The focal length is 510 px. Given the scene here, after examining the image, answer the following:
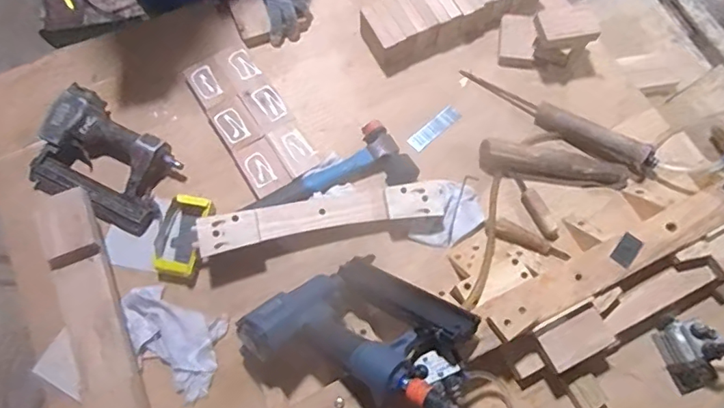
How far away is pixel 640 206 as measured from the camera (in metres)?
0.82

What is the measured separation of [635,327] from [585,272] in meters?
0.12

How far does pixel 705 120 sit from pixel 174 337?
5.629ft

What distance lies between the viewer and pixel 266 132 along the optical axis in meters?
0.86

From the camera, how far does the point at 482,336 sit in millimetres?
675

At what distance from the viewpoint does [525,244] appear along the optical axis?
799 mm

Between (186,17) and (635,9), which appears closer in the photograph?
(186,17)

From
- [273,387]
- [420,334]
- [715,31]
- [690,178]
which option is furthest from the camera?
[715,31]

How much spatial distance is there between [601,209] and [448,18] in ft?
1.41

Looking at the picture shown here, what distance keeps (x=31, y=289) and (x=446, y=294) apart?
144.0cm

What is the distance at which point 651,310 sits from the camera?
0.72m

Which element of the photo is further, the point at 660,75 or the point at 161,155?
the point at 660,75

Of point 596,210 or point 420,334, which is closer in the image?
point 420,334

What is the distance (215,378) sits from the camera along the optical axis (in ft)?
2.41

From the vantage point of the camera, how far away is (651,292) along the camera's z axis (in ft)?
2.40

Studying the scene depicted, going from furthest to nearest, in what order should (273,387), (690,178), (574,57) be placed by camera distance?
(574,57), (690,178), (273,387)

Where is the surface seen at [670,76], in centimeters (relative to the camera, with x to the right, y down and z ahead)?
(100.1, -41.5, 163.7)

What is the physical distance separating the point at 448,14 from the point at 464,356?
1.980 ft

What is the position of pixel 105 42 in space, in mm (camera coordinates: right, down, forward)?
(-484, -305, 965)

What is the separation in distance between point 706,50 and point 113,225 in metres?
2.00

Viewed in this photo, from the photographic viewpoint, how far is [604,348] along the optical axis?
70.0 centimetres

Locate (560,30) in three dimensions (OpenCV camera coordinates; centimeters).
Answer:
(35.0, -30.5, 88.9)

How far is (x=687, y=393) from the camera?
28.37 inches
